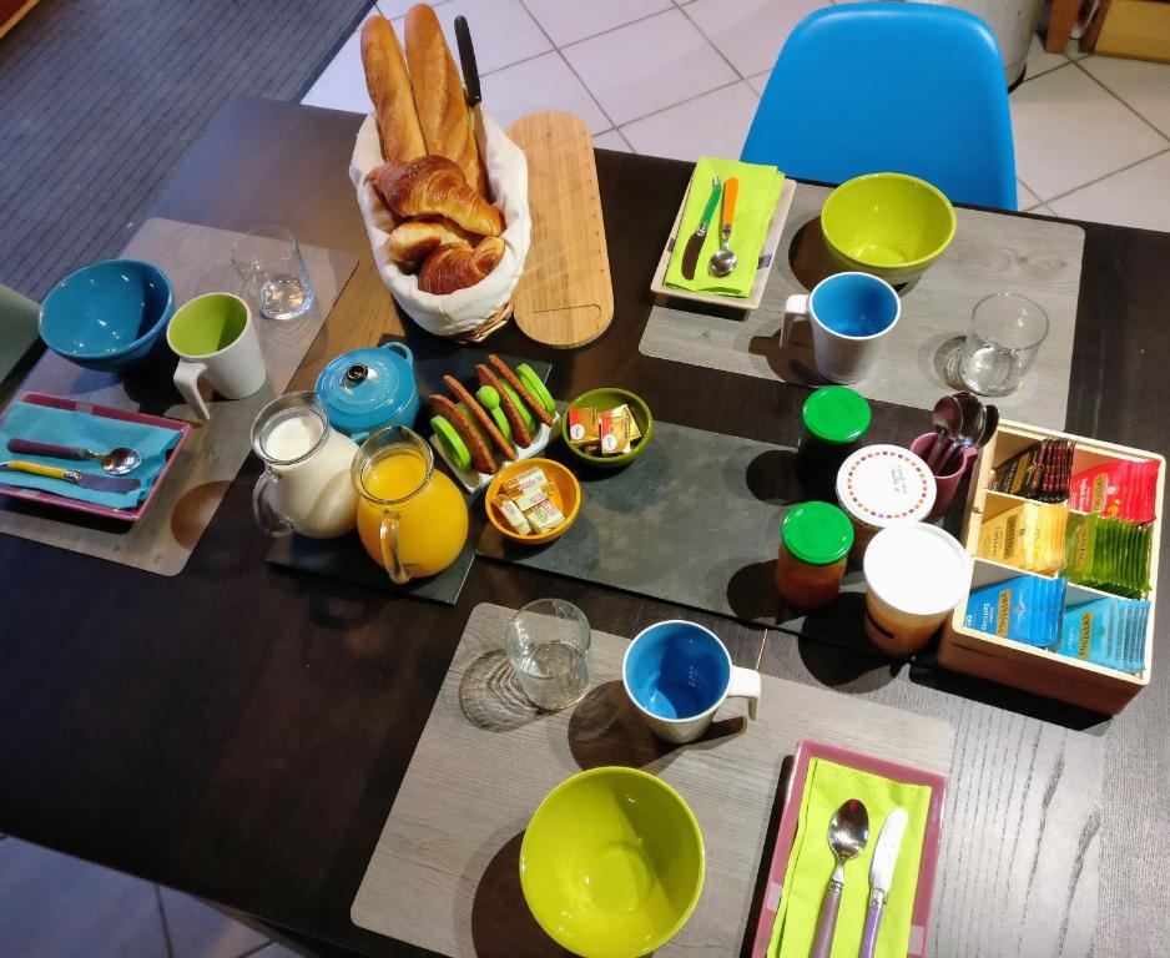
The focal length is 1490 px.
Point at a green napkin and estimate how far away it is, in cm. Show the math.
Pixel: (741, 225)
Opposite edges: (701, 292), (751, 164)
Size in pixels = √((751 − 701)² + (292 − 164)²) = 137 px
Real size ≈ 14.8 cm
Depth = focal length × real size / size in pixels = 1490 × 14.8 / 137 = 161.0 cm
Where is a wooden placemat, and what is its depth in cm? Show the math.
Pixel: (919, 322)
Opposite edges: (643, 333), (1077, 296)
Size in pixels = √((1077 − 643)² + (333 − 296)²) = 436 px
Real size ≈ 45.2 cm
Depth = focal length × real size / size in pixels = 1490 × 45.2 / 436 = 154.5 cm
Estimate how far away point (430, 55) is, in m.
1.596
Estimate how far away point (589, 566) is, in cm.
140.7
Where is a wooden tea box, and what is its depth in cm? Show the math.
Pixel: (988, 571)
Opposite edges: (1033, 427), (1048, 696)
Size in pixels = √((1048 − 1033)² + (696 − 427)²) = 269 px
Real size ≈ 23.5 cm
Depth = focal length × real size / size in pixels = 1490 × 23.5 / 269 = 130.2 cm
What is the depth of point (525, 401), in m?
1.438
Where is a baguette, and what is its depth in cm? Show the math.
Pixel: (391, 92)
Opposite edges: (373, 16), (406, 161)
Size in pixels = √((406 − 373)² + (161 − 16)²) = 149 px
Real size ≈ 15.8 cm
Depth = focal length × real size / size in pixels = 1490 × 15.8 / 149 = 158.0 cm
